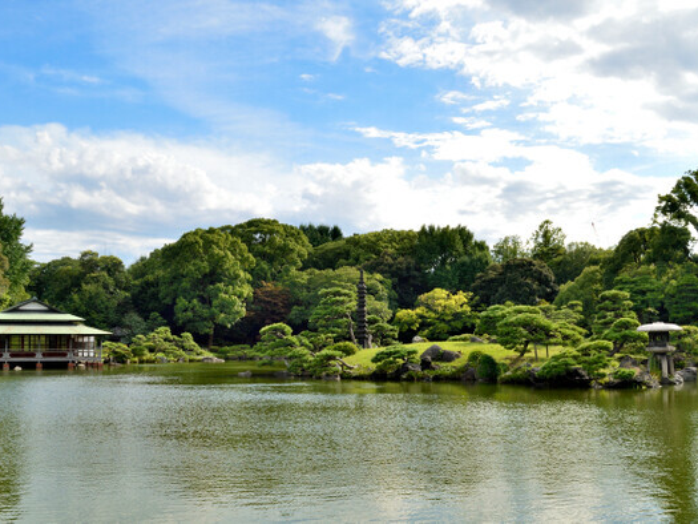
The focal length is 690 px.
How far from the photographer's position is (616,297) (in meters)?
31.8

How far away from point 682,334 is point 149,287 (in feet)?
143

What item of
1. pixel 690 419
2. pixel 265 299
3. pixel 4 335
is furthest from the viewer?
pixel 265 299

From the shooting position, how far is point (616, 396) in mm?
23778

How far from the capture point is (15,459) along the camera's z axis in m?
12.8

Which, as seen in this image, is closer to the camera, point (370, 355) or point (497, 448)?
point (497, 448)

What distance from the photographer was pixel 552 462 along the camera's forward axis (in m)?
12.7

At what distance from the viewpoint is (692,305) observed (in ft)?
140

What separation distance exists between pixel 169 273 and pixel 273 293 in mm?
8892

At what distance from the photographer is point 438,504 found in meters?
9.88

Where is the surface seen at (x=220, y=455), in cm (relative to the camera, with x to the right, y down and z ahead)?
(-255, 382, 1343)

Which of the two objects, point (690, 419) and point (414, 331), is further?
point (414, 331)

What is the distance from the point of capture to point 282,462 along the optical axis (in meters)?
12.8

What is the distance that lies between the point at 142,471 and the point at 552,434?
29.8 ft

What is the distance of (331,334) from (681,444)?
2500 cm

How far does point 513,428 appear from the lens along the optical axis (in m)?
16.5

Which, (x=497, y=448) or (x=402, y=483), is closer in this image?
(x=402, y=483)

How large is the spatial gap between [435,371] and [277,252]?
35.6m

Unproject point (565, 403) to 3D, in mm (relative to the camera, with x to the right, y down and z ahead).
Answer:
(6754, 4424, 21709)

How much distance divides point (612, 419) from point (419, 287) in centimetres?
4165

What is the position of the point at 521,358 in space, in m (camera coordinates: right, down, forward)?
(7.61, 4.26, 30.60)

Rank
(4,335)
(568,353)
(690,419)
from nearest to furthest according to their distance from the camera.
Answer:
1. (690,419)
2. (568,353)
3. (4,335)

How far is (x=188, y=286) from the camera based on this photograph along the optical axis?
55682mm
